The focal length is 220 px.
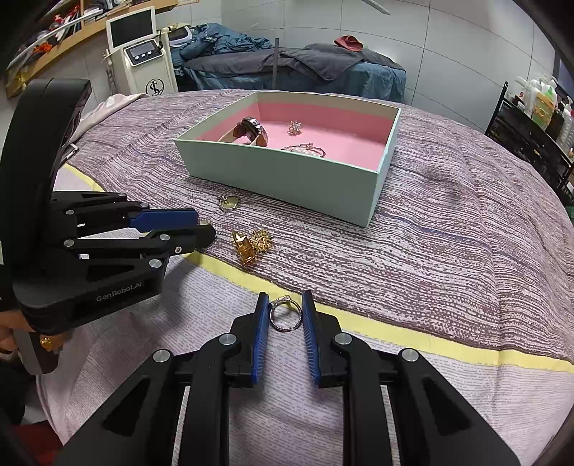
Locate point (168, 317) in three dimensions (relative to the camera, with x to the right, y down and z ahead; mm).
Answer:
(-75, 48, 119)

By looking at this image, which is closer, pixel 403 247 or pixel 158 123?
pixel 403 247

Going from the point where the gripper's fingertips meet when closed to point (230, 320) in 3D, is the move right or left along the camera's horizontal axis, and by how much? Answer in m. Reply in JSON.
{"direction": "left", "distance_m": 0.033}

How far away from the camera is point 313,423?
3.04 inches

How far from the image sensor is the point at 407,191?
17.2 centimetres

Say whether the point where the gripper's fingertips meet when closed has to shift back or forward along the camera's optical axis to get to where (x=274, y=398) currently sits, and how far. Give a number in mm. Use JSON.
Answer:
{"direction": "back", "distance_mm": 42}

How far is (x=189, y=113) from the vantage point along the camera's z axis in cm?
33.5

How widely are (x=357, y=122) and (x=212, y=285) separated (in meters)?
0.231

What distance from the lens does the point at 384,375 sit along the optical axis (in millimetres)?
61

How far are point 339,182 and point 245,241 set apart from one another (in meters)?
0.070

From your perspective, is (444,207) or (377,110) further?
(377,110)

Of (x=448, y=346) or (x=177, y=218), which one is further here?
(x=177, y=218)

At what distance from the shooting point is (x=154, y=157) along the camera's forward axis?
24.9cm

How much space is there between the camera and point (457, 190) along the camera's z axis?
0.167 m

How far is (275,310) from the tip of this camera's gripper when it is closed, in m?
0.011

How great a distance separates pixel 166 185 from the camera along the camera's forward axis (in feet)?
0.703

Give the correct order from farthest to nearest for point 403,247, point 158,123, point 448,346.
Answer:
point 158,123 > point 403,247 > point 448,346

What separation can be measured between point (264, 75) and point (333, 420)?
3.577ft

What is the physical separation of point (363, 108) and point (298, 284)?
0.681 ft

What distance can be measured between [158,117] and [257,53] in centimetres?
92.5

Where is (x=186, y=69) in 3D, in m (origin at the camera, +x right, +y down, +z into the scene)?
(-0.790, -1.358, 1.201)

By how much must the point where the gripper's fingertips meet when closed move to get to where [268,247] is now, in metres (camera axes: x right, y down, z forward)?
(-0.013, -0.033, 0.020)

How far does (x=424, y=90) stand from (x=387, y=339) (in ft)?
4.449

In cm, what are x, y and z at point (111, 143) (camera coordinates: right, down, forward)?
(-34.1, -18.9, 29.3)

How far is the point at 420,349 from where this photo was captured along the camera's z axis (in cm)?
9.4

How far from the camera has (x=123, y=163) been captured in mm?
244

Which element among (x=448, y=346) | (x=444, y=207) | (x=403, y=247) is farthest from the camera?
(x=444, y=207)
